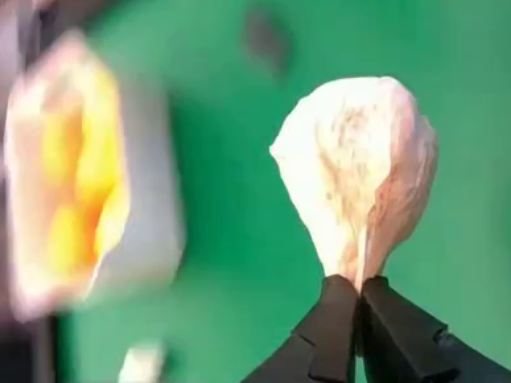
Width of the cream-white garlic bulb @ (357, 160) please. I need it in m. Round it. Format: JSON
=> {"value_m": 0.04}
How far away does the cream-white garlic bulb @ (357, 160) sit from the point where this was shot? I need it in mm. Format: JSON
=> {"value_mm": 106}
